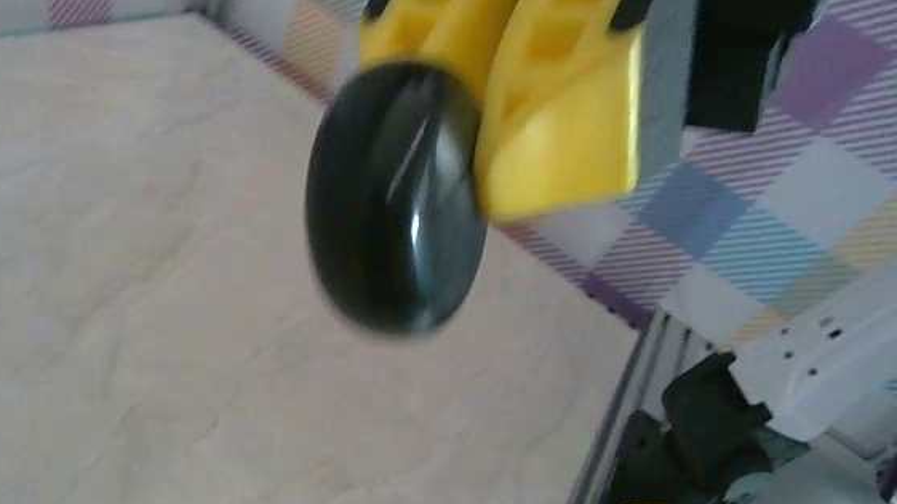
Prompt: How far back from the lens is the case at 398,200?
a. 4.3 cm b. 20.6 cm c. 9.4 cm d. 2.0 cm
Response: c

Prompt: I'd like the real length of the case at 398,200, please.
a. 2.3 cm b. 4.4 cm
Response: b

